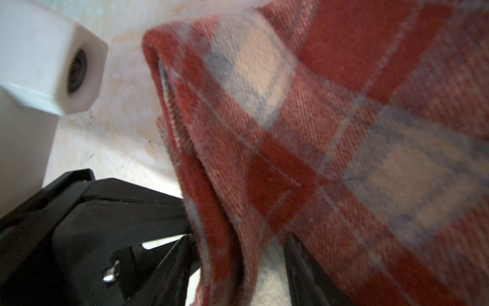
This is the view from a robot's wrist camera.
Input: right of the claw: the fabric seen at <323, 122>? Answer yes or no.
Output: Yes.
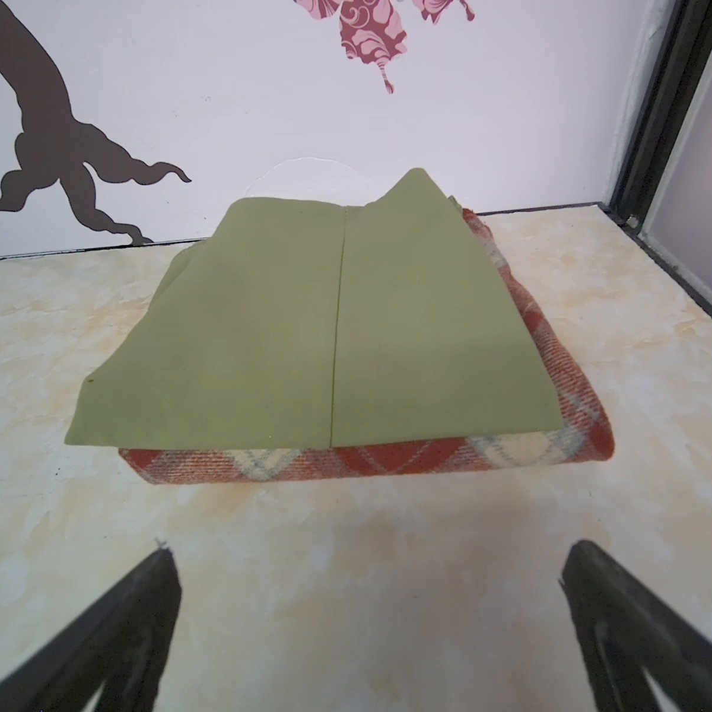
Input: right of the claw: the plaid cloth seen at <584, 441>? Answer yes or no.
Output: Yes.
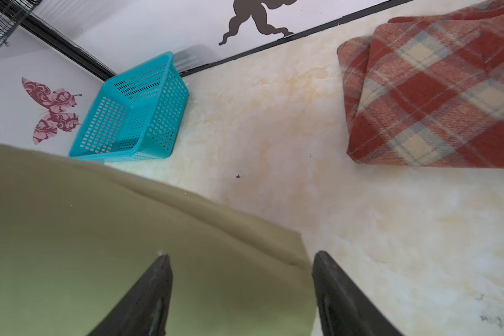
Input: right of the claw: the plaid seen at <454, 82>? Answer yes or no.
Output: Yes.
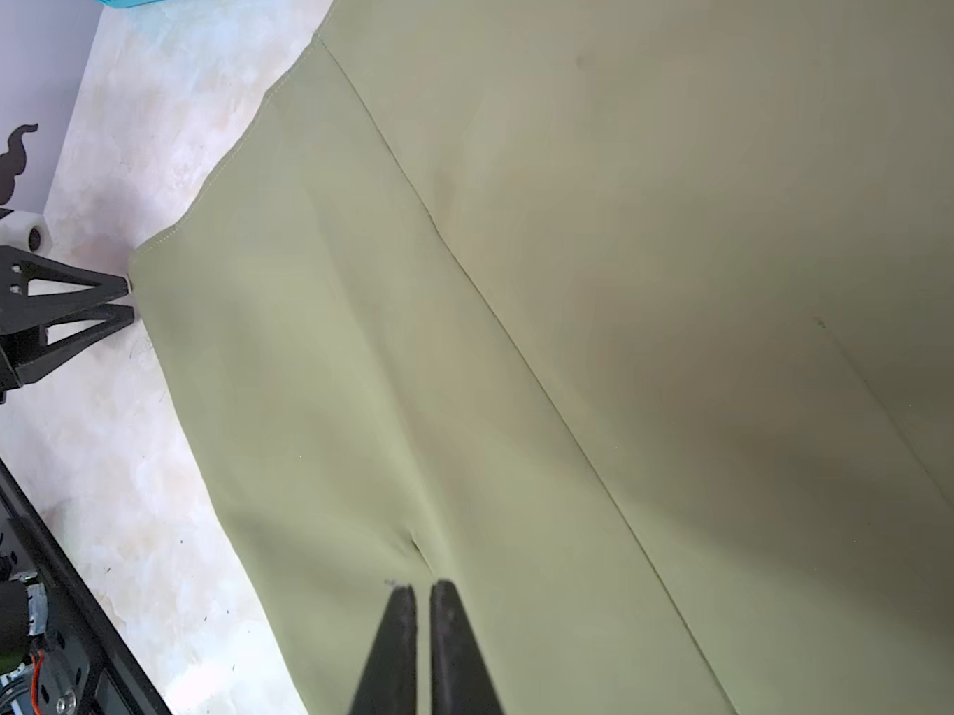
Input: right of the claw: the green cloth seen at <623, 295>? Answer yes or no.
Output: Yes.
